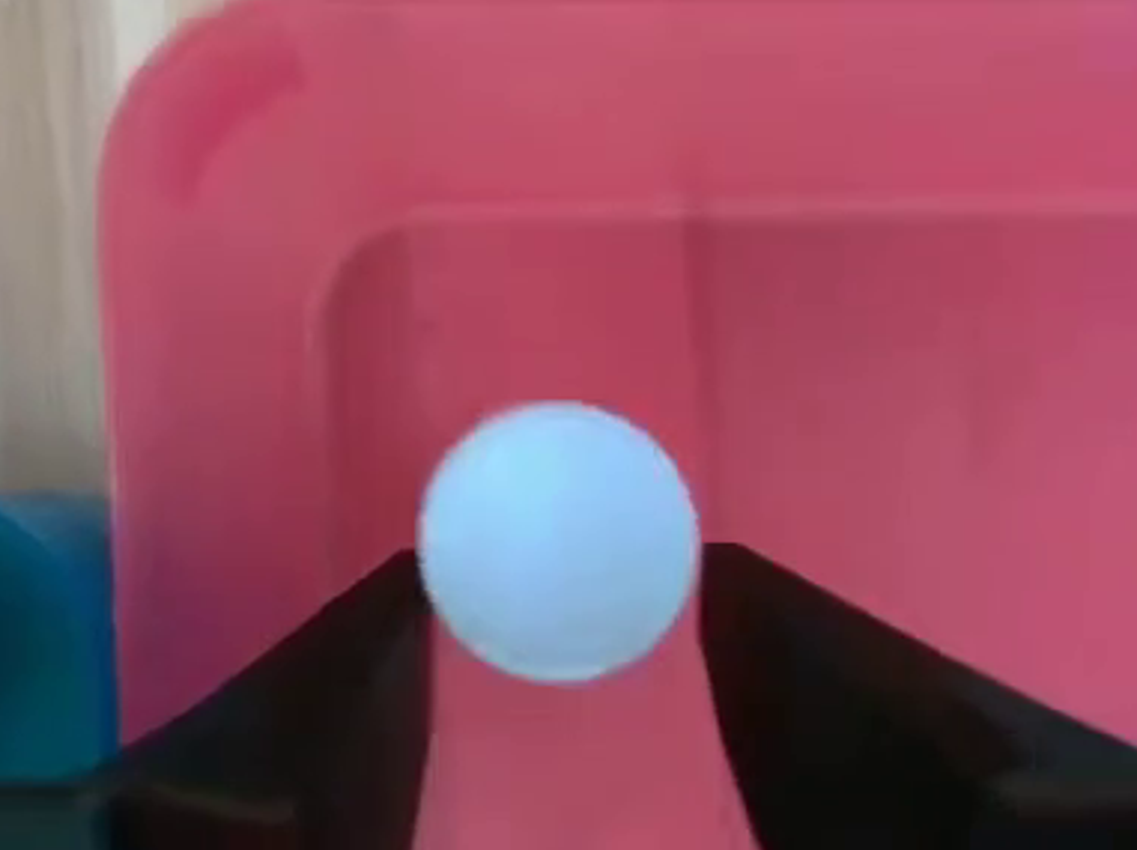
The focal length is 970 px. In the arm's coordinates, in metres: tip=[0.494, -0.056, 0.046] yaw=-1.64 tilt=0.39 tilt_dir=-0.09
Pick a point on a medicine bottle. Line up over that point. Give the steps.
Medicine bottle: at (556, 541)
Where the gripper would land: (560, 590)
Error right in the picture ~ -0.001 m
Error up in the picture ~ 0.007 m
Picture right, in the arm's axes = (cos(yaw), sin(yaw)) = (cos(-1.64), sin(-1.64)) = (-0.069, -0.998)
Picture up, in the arm's axes = (-sin(yaw), cos(yaw)) = (0.998, -0.069)
Move = error right * picture right + error up * picture up = -0.001 * (-0.069, -0.998) + 0.007 * (0.998, -0.069) = (0.007, 0.001) m
New position = tip + move = (0.494, -0.056) + (0.007, 0.001) = (0.501, -0.055) m
Distance to move = sqrt(0.007**2 + 0.001**2) = 0.007 m
Lined up to begin with (within 0.02 m)? 0.007 < 0.02, so yes
